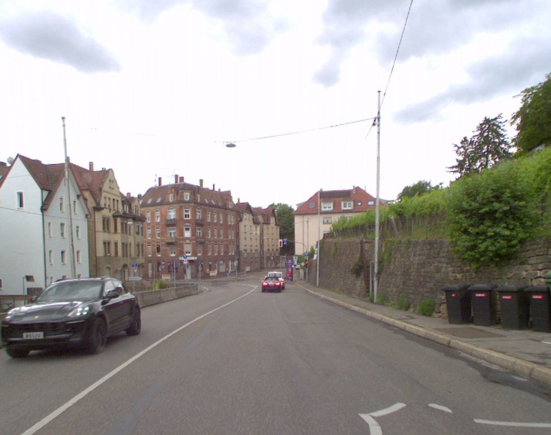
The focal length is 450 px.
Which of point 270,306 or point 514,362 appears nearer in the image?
point 514,362

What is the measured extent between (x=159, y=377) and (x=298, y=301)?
59.9 ft

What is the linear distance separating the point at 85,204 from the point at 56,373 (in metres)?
49.0

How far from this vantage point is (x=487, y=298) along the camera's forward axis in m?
11.6

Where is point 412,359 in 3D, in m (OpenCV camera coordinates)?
(2.51, 2.62, 8.24)

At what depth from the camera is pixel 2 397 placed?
217 inches

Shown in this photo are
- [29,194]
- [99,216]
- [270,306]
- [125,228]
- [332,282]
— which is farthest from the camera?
[125,228]

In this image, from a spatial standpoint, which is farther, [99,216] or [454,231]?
[99,216]

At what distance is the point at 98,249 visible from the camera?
184 feet

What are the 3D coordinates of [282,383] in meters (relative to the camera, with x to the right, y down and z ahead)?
(0.09, 2.36, 6.21)

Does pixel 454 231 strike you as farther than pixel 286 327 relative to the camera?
Yes

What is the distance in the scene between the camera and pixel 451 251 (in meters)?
13.8

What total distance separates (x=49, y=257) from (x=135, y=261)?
52.7ft

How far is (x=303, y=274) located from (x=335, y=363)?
67.8 m

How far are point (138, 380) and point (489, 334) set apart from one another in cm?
799

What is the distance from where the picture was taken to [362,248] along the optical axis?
26.1m

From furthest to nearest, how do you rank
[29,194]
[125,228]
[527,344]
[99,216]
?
[125,228] → [99,216] → [29,194] → [527,344]

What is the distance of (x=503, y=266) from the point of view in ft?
40.6

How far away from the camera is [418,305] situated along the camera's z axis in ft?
49.3

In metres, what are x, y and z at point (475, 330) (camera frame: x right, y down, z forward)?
(4.78, 2.75, 10.98)

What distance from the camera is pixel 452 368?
756 cm

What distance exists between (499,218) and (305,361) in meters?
7.43

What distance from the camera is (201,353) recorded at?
28.0 ft
